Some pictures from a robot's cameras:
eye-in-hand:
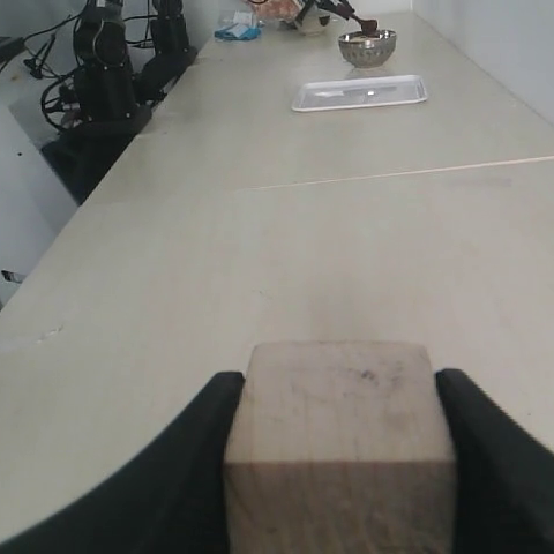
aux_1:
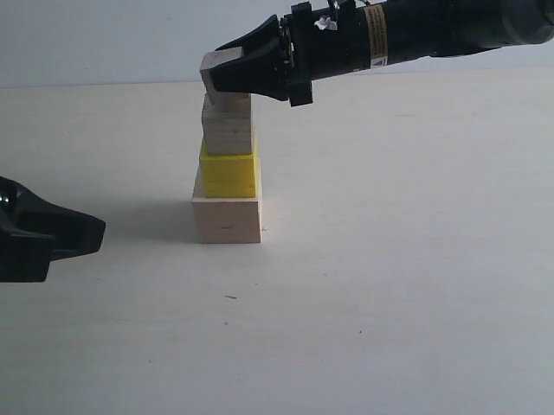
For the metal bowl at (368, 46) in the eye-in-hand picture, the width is 7.8 centimeters.
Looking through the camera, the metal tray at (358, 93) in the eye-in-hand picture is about 115.5 centimeters away.
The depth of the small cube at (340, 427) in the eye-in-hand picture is 9.4 centimeters.
